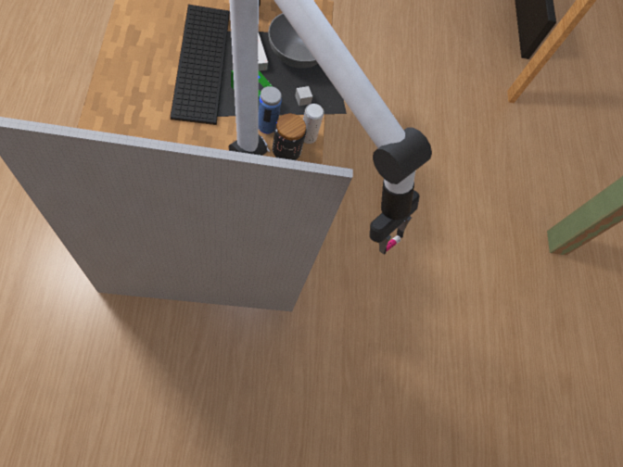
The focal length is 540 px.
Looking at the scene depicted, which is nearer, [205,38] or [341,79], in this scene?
[341,79]

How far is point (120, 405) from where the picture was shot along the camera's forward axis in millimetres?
1854

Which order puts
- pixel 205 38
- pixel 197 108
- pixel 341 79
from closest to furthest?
pixel 341 79 < pixel 197 108 < pixel 205 38

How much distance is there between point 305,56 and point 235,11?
2.415ft

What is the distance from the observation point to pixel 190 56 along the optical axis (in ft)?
5.422

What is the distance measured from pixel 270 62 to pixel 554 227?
1.447 meters

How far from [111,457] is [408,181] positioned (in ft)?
4.704

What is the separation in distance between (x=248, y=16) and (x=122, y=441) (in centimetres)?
143.4

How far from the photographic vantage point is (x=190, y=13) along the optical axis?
5.632ft

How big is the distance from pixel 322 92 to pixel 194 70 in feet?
1.281

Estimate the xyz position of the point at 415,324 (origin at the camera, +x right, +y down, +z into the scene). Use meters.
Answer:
(0.416, 0.363, 2.117)

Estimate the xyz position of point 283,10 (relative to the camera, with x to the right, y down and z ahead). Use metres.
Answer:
(-0.046, -0.373, 0.903)

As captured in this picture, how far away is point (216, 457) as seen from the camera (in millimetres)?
1832

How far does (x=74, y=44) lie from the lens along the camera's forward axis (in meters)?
2.390

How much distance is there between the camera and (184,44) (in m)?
1.667

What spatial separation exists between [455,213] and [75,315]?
1564mm

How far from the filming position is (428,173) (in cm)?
240.8

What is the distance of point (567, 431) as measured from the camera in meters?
2.037

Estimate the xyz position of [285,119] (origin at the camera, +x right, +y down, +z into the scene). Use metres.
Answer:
(-0.071, -0.314, 1.480)

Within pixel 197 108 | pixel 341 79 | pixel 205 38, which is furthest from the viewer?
pixel 205 38

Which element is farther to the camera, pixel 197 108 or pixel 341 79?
pixel 197 108

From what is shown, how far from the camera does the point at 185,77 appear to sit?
162.4cm

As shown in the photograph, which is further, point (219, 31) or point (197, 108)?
point (219, 31)
